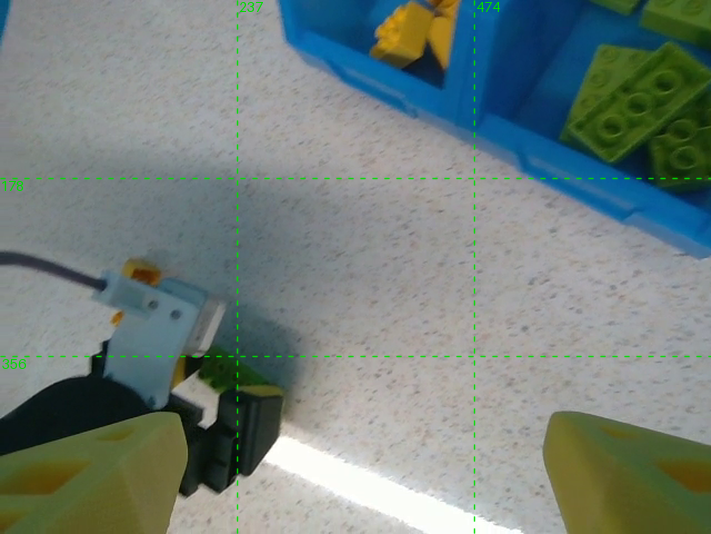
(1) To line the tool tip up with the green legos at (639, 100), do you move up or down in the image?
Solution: up
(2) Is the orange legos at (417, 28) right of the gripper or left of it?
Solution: right
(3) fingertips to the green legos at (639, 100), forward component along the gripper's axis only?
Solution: 18.7 cm
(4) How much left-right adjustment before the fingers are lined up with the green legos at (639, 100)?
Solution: right: 15.3 cm
